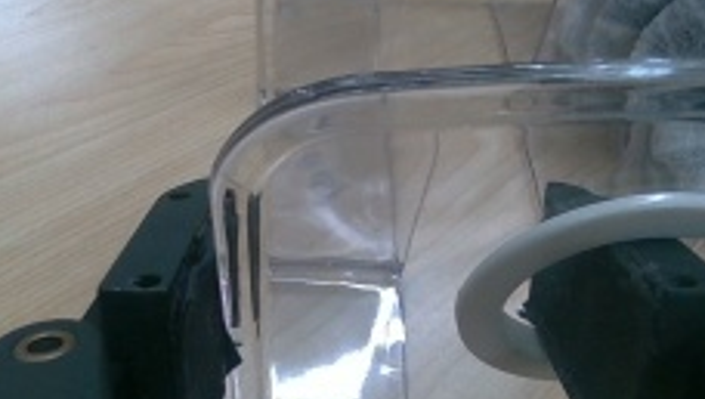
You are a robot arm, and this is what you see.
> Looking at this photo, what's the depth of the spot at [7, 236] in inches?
about 8.6 inches
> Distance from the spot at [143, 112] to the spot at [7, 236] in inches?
about 2.8 inches
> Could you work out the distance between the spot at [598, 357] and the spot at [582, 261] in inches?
about 0.5 inches
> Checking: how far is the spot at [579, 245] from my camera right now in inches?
about 3.6 inches
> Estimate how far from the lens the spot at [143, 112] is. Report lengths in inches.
about 10.2 inches
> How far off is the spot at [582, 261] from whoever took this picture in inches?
about 3.7 inches
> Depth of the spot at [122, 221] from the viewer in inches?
about 8.9 inches
